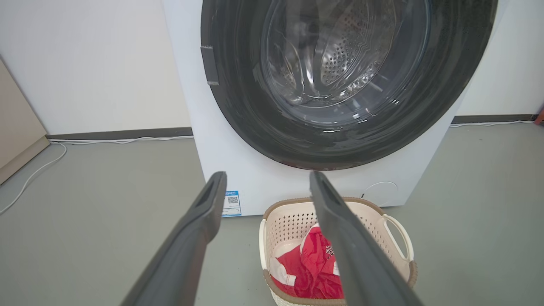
What's the camera depth reading for the basket at x=293, y=220 in m? Number only.
0.541
What's the camera depth reading for point x=450, y=33 in m? Number only.
0.351
What's the camera depth reading for point x=228, y=276 in m? Number only.
0.513
What's the camera depth reading for point x=86, y=75 in m? Number only.
0.901
